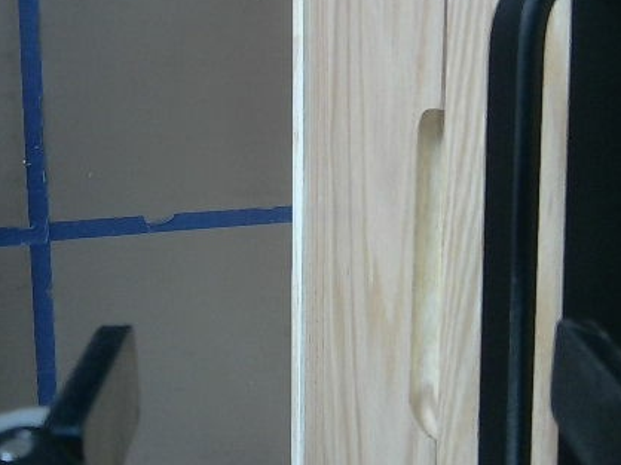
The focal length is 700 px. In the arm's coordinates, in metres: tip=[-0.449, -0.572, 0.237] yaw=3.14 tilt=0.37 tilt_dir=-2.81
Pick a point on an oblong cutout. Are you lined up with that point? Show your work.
Oblong cutout: pixel (428, 268)
Going straight down, the gripper lands at: (178, 216)
Error right in the image ≈ 0.072 m
Error up in the image ≈ -0.006 m
Image right, in the arm's axes = (cos(yaw), sin(yaw)) = (cos(3.14), sin(3.14)) = (-1.000, 0.002)
Image up, in the arm's axes = (-sin(yaw), cos(yaw)) = (-0.002, -1.000)
Move = error right × image right + error up × image up = 0.072 × (-1.000, 0.002) + (-0.006) × (-0.002, -1.000) = (-0.072, 0.006) m
Target = tip + move = (-0.449, -0.572) + (-0.072, 0.006) = (-0.521, -0.566) m
Distance to move = √((-0.072)² + 0.006²) = 0.072 m
Lined up (within 0.02 m)? 0.072 ≥ 0.02, so no
